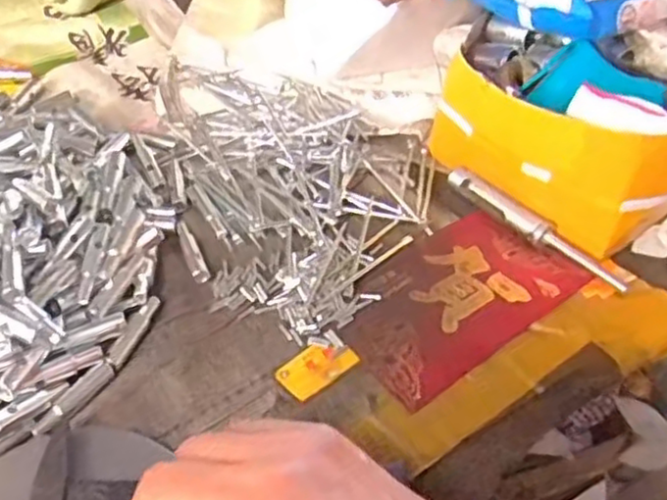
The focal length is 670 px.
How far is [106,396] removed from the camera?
14.19 inches

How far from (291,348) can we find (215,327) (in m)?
0.05

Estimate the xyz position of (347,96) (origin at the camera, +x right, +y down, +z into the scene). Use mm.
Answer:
(11, -132, 573)

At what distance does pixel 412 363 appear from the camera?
39.7 cm

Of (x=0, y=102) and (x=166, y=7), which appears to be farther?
(x=166, y=7)

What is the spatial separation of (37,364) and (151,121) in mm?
241

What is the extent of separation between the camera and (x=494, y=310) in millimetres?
428

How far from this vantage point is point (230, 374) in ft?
1.26

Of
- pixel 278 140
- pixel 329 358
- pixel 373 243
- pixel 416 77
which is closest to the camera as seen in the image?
pixel 329 358

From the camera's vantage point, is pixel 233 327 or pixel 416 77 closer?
pixel 233 327

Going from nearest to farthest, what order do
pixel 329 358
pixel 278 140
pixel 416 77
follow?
1. pixel 329 358
2. pixel 278 140
3. pixel 416 77

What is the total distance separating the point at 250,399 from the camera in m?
0.37

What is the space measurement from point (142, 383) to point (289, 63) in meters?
0.37

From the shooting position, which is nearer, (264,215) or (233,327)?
(233,327)

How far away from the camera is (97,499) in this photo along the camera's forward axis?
0.986 ft

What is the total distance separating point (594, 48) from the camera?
17.79 inches

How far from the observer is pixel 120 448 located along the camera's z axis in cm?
33.5

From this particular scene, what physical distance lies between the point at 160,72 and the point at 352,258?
268 mm

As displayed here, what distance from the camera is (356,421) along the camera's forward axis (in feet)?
1.22

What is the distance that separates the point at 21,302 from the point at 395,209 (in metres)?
0.25

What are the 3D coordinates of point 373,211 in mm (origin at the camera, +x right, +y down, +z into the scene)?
(27, -27, 472)

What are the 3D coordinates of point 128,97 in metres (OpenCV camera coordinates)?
(-0.174, -0.130, 0.547)

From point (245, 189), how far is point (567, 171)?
213mm
